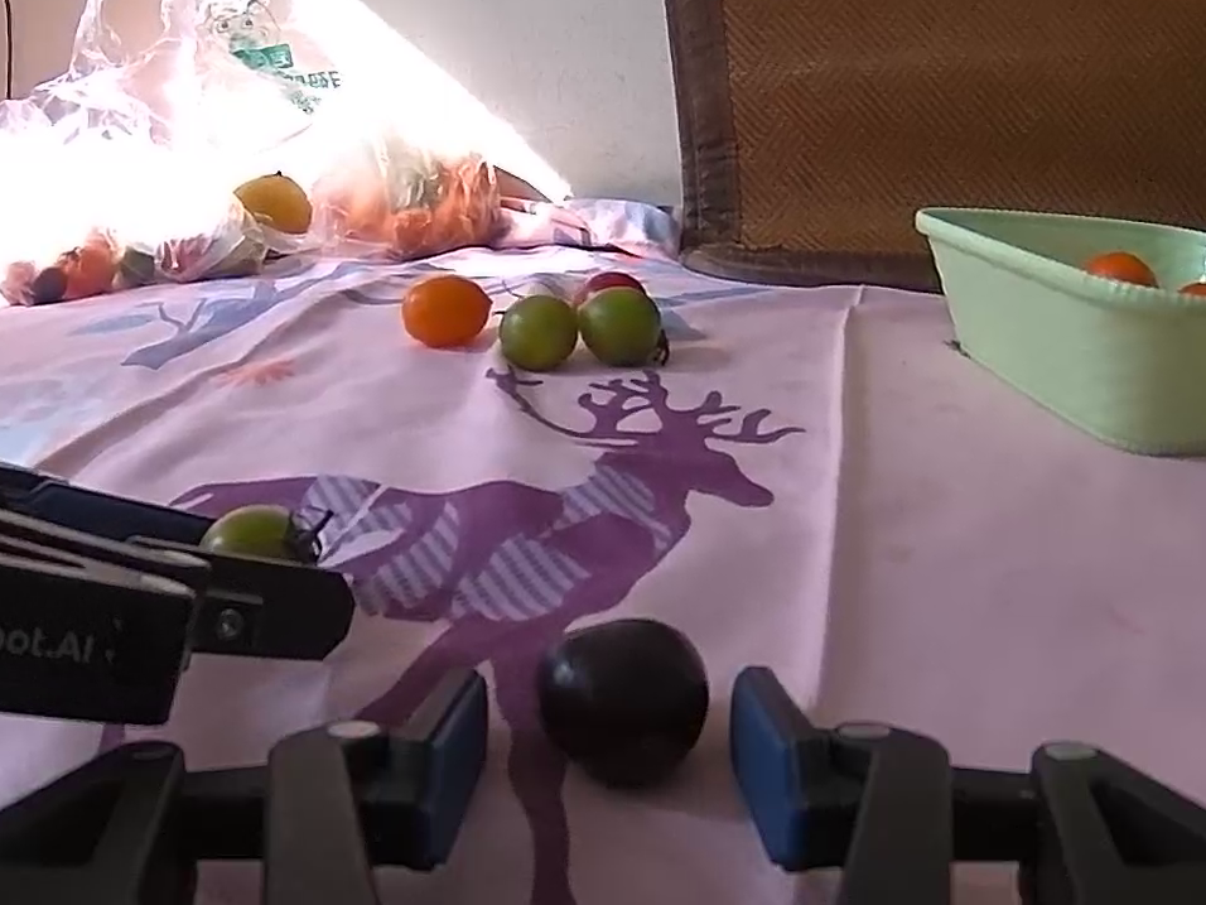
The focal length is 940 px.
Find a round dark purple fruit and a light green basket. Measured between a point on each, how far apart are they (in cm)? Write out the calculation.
Round dark purple fruit: at (622, 692), depth ≈ 13.8 cm
Light green basket: at (1154, 372), depth ≈ 24.1 cm
Gap in the image plane ≈ 17.0 cm
Depth gap = 24.1 − 13.8 = 10.3 cm
Distance = √(gap in the image plane² + depth gap²) = √(17.0² + 10.3²) = 19.9 cm
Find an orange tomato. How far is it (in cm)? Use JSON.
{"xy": [447, 309], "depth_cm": 36.0}
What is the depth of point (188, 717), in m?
0.17
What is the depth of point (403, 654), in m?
0.18
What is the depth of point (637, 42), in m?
0.56
